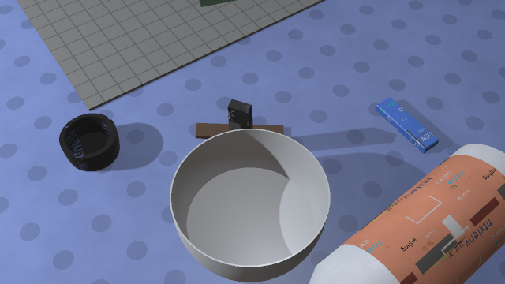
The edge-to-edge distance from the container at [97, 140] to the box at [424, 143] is 8.5 in.
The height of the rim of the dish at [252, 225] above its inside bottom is 1.6 in.
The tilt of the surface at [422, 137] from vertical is 90°.
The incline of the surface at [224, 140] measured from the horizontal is 88°.
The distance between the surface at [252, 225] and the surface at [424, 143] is 6.2 in.
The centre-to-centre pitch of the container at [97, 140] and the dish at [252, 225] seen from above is 5.7 in.
